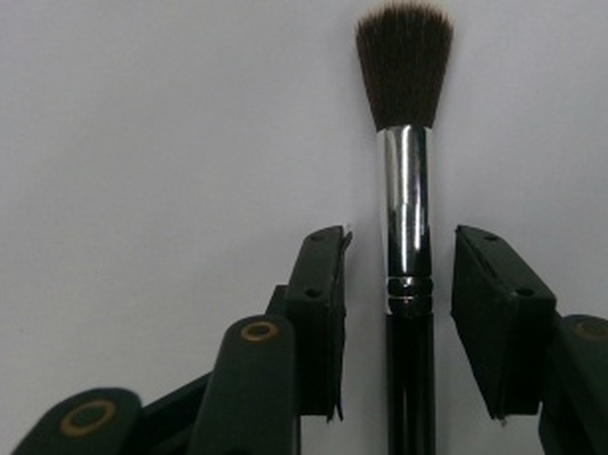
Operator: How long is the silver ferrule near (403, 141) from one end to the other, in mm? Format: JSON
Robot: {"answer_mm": 40}
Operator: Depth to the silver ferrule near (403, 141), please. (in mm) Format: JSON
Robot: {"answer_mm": 93}
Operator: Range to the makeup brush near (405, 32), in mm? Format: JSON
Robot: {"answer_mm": 93}
